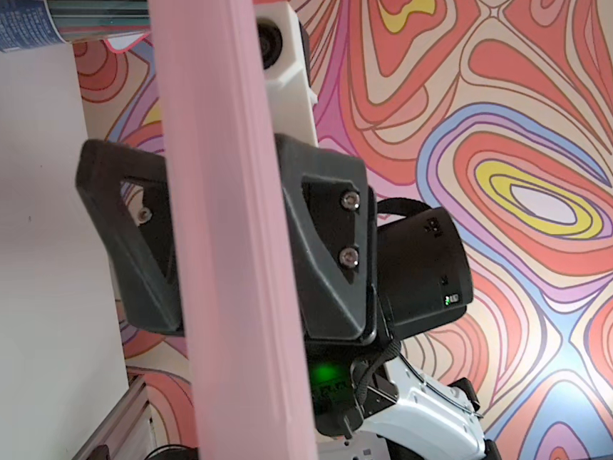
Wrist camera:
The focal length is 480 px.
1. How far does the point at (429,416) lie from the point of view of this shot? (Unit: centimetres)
38.2 cm
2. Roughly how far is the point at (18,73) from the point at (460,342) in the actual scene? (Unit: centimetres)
73.9 cm
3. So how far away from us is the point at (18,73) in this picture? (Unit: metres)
0.519 m
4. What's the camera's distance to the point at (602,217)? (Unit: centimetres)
82.7 cm
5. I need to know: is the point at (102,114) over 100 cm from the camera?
no
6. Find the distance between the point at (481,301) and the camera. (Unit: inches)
32.4 in
